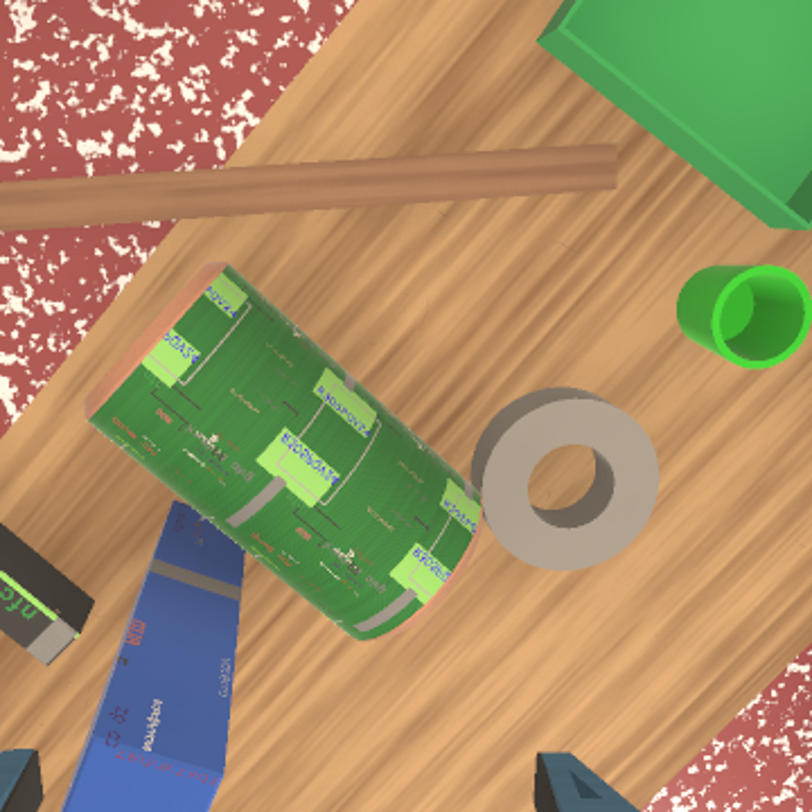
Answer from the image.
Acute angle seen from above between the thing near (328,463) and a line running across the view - 44 deg
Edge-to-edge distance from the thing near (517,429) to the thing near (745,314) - 35 millimetres
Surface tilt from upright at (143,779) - 90 deg
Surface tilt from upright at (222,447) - 82 deg
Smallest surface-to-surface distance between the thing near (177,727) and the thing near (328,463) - 5 millimetres
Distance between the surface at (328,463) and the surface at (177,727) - 88 millimetres
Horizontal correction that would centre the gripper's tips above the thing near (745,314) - 165 millimetres
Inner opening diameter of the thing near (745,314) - 29 millimetres
